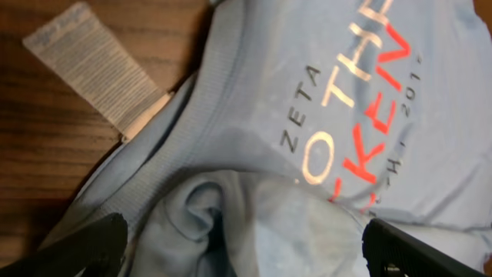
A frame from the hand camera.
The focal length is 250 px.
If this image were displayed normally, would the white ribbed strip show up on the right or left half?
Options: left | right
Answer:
left
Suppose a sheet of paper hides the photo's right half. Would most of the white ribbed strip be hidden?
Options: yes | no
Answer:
no
